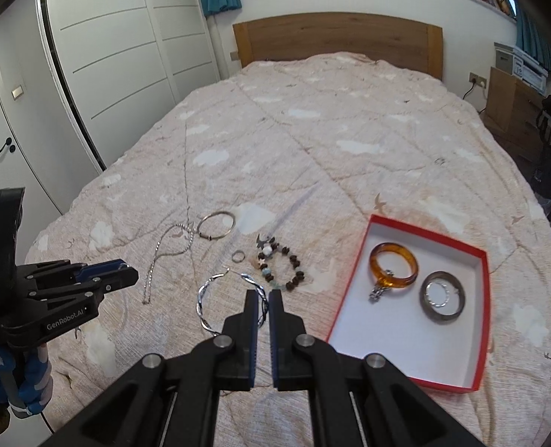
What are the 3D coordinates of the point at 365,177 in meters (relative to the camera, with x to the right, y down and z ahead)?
(0.176, -0.092, 0.422)

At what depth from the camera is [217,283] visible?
302 mm

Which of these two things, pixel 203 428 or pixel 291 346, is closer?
pixel 203 428

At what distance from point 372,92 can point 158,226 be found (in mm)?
967

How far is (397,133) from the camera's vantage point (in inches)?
22.01

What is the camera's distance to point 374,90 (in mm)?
829

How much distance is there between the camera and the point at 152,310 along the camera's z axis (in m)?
0.291

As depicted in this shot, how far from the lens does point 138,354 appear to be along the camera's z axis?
240 mm

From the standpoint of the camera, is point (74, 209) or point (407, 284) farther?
point (74, 209)

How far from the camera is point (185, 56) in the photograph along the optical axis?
126.9cm

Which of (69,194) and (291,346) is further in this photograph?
(69,194)

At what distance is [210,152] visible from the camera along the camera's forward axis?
1.887ft

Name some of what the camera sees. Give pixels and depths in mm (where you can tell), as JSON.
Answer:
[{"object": "dark bangle", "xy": [423, 296]}, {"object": "amber bangle", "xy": [375, 266]}, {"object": "twisted silver hoop", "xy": [200, 302]}, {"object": "red box", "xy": [426, 234], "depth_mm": 279}]

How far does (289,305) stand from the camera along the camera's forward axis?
0.270 m

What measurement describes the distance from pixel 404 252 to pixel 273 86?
100.5 centimetres

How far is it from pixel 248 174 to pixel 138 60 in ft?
4.052

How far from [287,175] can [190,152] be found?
323 millimetres

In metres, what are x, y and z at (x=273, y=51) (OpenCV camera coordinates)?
(0.005, -1.320, 1.397)
